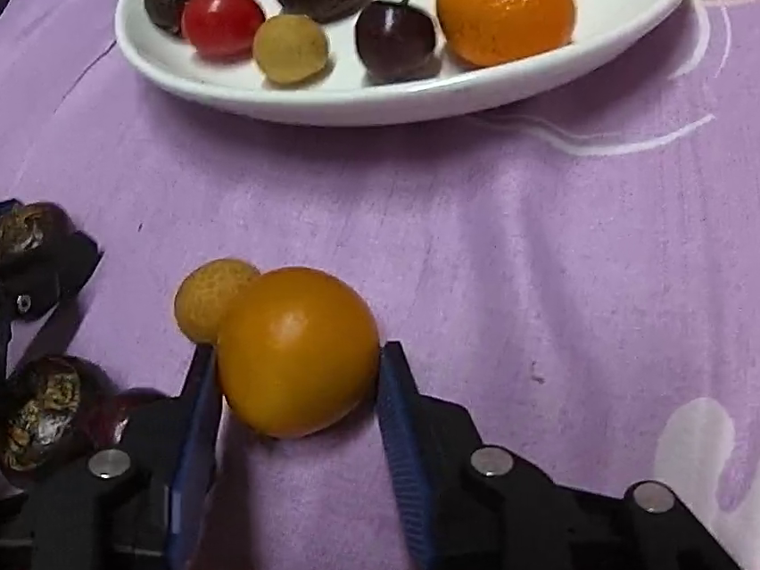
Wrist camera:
How wide does the smooth orange fruit located at (297, 347) measure?
A. 0.008 metres B. 0.071 metres C. 0.034 metres D. 0.017 metres
C
How distant is the smooth orange fruit located at (297, 347) from the small yellow fruit located at (208, 298)?
A. 0.079 metres B. 0.053 metres C. 0.035 metres D. 0.119 metres
C
In terms of distance to the camera, which is greater: the small yellow fruit located at (208, 298) or the smooth orange fruit located at (297, 347)?
A. the small yellow fruit B. the smooth orange fruit
A
